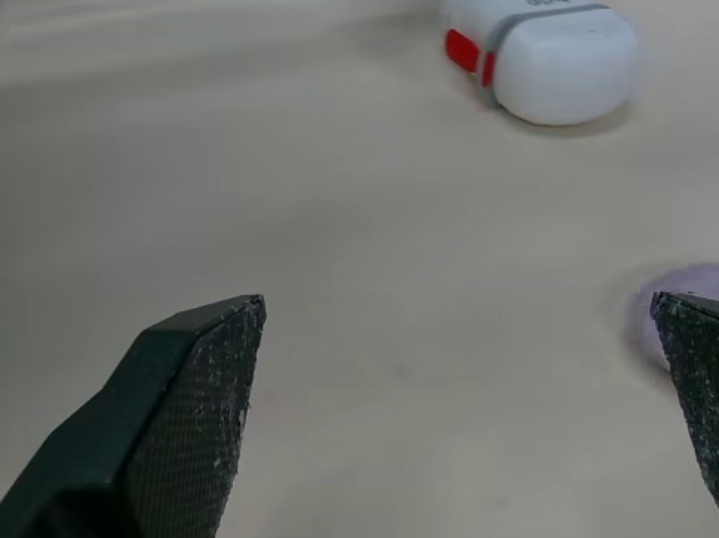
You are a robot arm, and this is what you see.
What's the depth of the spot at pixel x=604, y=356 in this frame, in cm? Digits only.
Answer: 16.5
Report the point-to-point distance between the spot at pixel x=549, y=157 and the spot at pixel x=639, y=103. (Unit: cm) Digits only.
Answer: 7.7
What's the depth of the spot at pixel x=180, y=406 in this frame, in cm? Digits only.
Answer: 6.9
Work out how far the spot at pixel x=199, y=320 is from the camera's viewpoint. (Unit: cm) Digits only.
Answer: 8.3
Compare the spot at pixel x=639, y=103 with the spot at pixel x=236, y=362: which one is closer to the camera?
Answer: spot at pixel x=236, y=362
